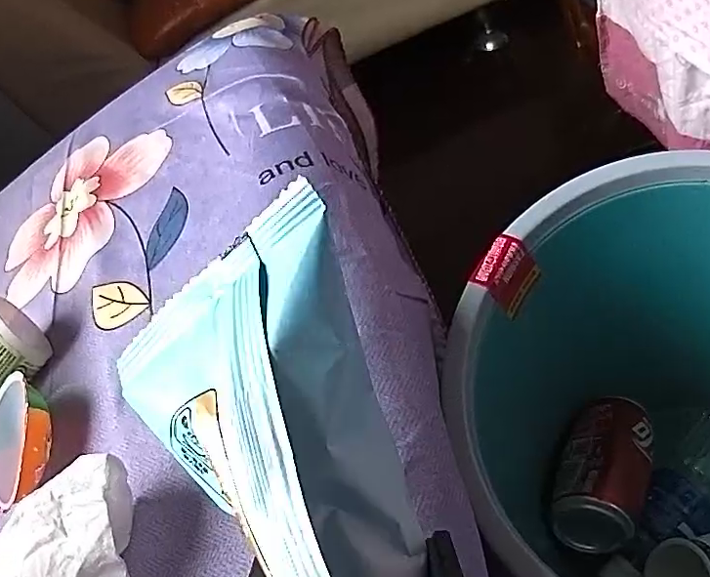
1. Is point (287, 142) out past 24 inches from the camera? Answer yes or no.
No.
2. If I drew a straight line from point (448, 482) to point (175, 423), how long would it be, in inches? Roughly is fine. Number only.
4
3. What's the distance from my viewpoint to point (448, 482), in inches? Roughly is fine. Number only.
7
4. Can you estimate how far point (287, 142) is from point (34, 219), in inches? Roughly is fine. Number only.
10
5. What's the depth to point (186, 449), in inches? Roughly is fine. Number only.
5
6. distance camera point (34, 219)
(Unit: inches) Roughly is fine. Number only.
17
7. Tell me whether point (175, 423) is closer to the camera than point (33, 232). Answer yes or no.
Yes.
